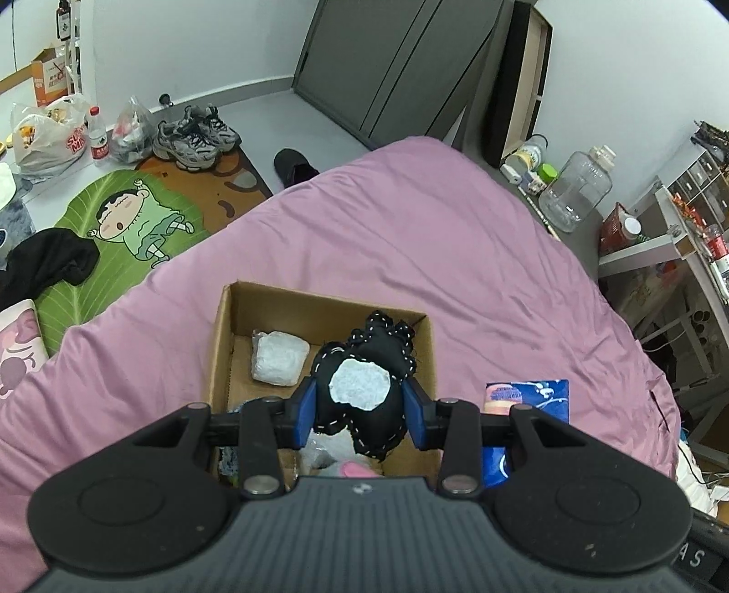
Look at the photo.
A time-of-flight sensor at the camera times light round trips. Which gives the longer round trip: the black plush toy or the white wrapped pack?
A: the white wrapped pack B: the black plush toy
Answer: A
Would a depth camera at this viewpoint give the white wrapped pack a lesser depth reading than the black plush toy?
A: no B: yes
Answer: A
